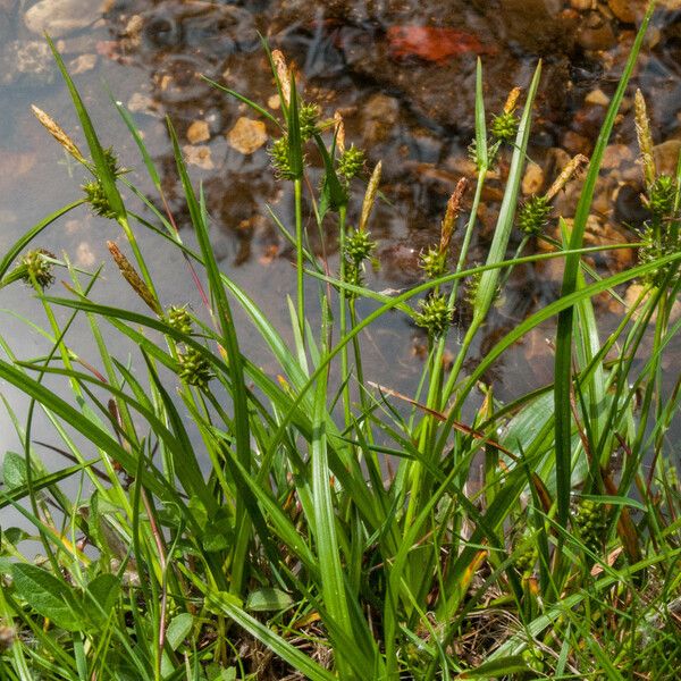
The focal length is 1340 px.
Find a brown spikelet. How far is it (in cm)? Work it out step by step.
Pixel: (644, 139)
Opposite edges: (637, 90), (650, 186)
Apparent size = sqrt((650 - 637)**2 + (186 - 90)**2) = 97 px
Actual size ~ 2.0 cm
Depth = focal length * actual size / apparent size = 1340 * 2.0 / 97 = 27.6 cm
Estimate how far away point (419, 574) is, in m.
0.308
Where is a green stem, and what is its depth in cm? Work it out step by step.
Pixel: (300, 255)
Opposite edges: (297, 178), (304, 346)
Apparent size = sqrt((304 - 297)**2 + (346 - 178)**2) = 168 px
Actual size ~ 3.7 cm
Depth = focal length * actual size / apparent size = 1340 * 3.7 / 168 = 29.5 cm
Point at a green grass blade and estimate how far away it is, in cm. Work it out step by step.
Pixel: (92, 143)
Opposite edges: (49, 39), (124, 218)
Apparent size = sqrt((124 - 49)**2 + (218 - 39)**2) = 194 px
Actual size ~ 3.9 cm
Depth = focal length * actual size / apparent size = 1340 * 3.9 / 194 = 26.9 cm
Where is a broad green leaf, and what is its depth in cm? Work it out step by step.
Pixel: (48, 596)
Opposite edges: (13, 565), (82, 627)
Apparent size = sqrt((82 - 13)**2 + (627 - 565)**2) = 93 px
Actual size ~ 2.0 cm
Depth = focal length * actual size / apparent size = 1340 * 2.0 / 93 = 28.8 cm
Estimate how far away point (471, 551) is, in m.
0.304
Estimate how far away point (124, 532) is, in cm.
32.5
